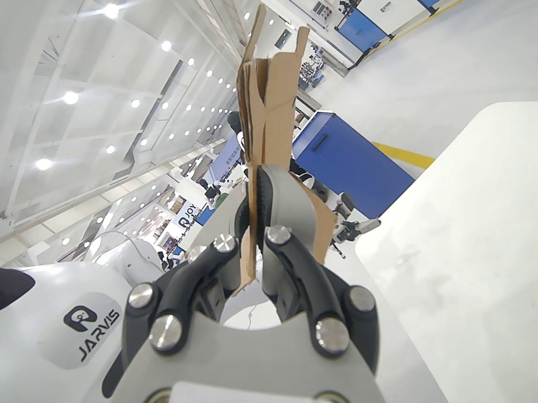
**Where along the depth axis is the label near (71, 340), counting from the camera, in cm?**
about 22.8 centimeters

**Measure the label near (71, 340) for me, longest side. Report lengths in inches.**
about 3.5 inches

